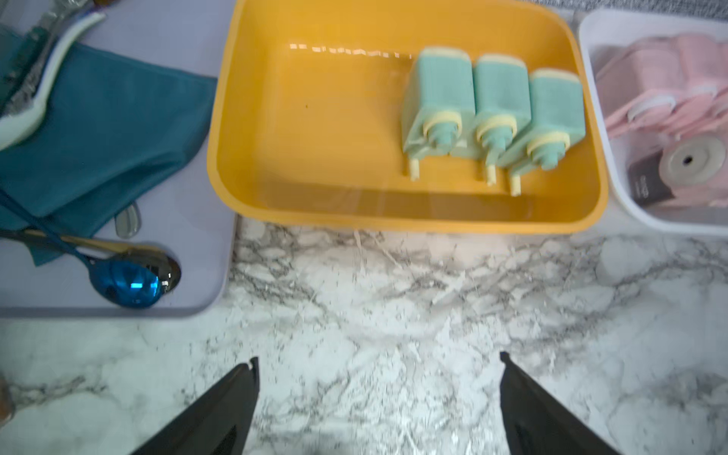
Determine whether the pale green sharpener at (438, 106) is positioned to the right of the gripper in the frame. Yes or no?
yes
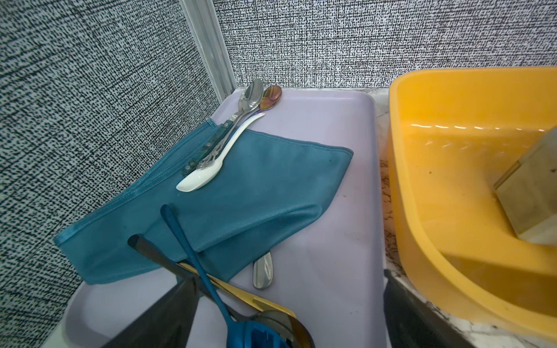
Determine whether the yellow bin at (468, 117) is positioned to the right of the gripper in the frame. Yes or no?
yes
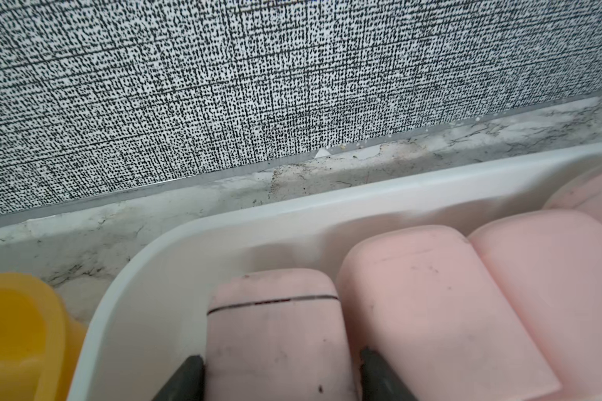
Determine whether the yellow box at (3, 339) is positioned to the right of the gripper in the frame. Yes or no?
no
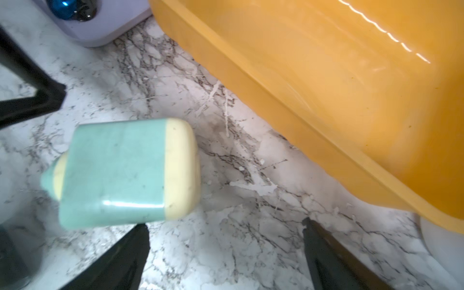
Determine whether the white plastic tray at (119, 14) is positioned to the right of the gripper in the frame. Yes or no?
no
